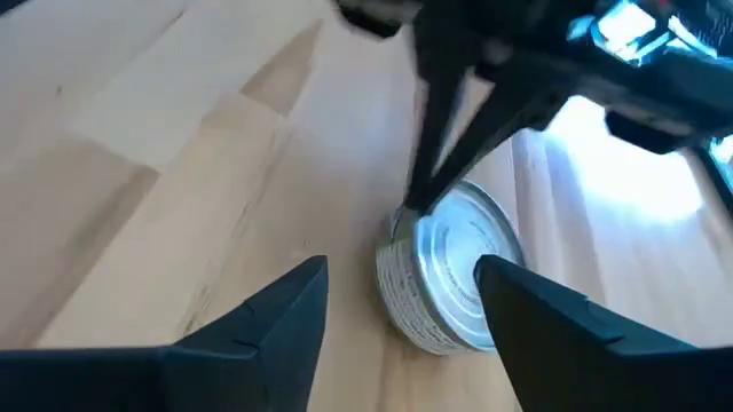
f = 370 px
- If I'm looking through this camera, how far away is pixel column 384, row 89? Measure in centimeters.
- Around 28.7 cm
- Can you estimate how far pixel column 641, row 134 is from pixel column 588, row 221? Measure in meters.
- Around 0.177 m
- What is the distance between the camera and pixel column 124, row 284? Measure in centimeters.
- Around 14.1 cm
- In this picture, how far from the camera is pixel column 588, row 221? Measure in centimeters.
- Around 33.1 cm
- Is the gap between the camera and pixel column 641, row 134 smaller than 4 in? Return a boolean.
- False
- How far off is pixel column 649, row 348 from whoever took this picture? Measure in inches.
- Around 2.2 in
